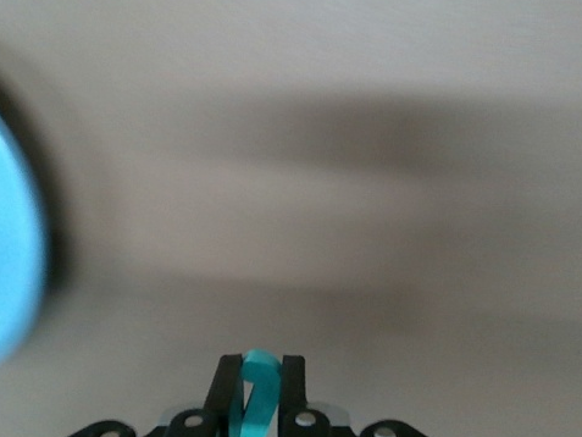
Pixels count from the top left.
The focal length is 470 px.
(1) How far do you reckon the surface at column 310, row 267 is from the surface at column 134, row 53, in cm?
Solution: 13 centimeters
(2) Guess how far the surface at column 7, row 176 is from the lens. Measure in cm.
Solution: 22 centimeters
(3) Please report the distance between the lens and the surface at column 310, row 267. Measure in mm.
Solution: 230 millimeters
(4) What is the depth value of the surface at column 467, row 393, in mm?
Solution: 239 millimeters
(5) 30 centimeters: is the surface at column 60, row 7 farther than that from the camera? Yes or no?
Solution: no
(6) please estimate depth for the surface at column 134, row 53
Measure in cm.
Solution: 21 centimeters
